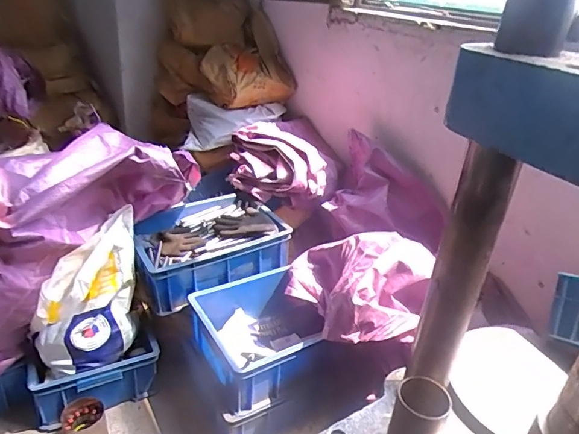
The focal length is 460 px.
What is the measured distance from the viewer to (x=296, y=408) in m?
1.075

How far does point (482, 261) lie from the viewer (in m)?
0.567

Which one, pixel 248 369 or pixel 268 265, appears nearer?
pixel 248 369

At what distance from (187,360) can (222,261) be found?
0.275m

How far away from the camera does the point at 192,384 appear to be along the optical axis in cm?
118.7

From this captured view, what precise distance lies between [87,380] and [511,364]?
92.2 centimetres

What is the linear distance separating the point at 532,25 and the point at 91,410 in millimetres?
1128

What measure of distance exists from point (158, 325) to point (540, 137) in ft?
3.254

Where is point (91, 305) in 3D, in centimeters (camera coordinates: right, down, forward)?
(-46.8, 20.9, 108.0)

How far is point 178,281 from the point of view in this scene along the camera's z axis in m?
1.175

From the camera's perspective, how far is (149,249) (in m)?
1.184

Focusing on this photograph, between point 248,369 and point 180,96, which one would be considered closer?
point 248,369

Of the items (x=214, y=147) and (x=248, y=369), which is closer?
(x=248, y=369)

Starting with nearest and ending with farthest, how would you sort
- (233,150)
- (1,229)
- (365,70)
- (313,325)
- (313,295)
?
(1,229), (313,295), (313,325), (365,70), (233,150)

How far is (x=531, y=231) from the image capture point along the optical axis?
1098mm

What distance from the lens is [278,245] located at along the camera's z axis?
4.020 ft

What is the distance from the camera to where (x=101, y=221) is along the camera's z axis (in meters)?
1.030

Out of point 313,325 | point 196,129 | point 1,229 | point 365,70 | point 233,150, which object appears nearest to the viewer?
point 1,229

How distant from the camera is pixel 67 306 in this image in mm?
981

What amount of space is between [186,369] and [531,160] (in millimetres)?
1016

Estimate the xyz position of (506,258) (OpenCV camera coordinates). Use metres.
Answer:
(0.558, 0.108, 1.170)

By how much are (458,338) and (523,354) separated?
0.890ft

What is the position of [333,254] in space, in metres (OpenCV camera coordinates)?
(0.114, 0.097, 1.173)
